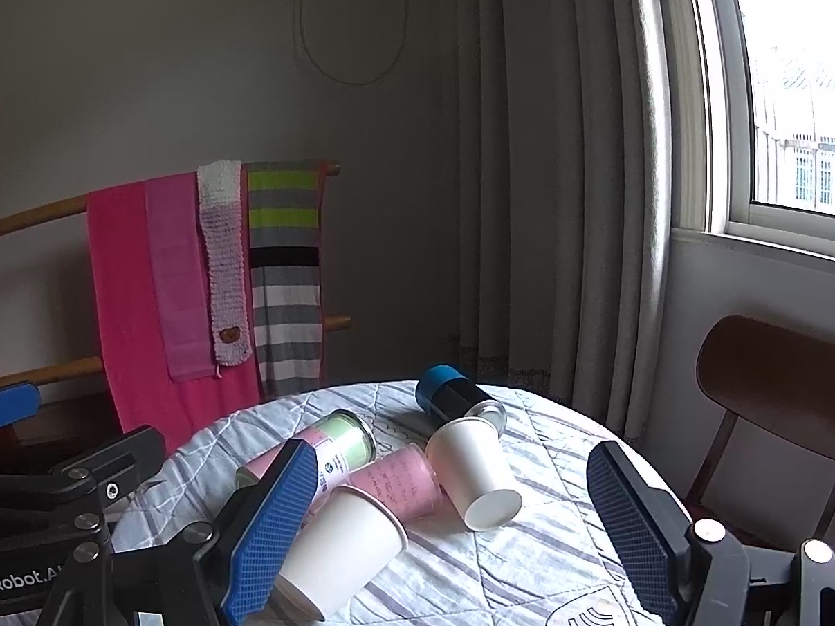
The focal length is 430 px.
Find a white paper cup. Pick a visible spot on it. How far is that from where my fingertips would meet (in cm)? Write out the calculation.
Where the fingertips would meet: pixel (454, 454), depth: about 12.9 cm
White paper cup: pixel (467, 456), depth: about 35.2 cm
Forward = object depth - fingertip depth = 35.2 - 12.9 = 22.3 cm
Right of the fingertips: about 1.3 cm
Down from the fingertips: about 6.5 cm
Straight-line distance = sqrt(forward^2 + right^2 + down^2) = sqrt(22.3^2 + 1.3^2 + 6.5^2) = 23.3 cm
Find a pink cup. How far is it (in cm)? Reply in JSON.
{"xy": [402, 482], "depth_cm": 33.5}
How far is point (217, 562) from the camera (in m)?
0.068
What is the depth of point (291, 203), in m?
1.092
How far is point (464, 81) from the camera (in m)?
1.181
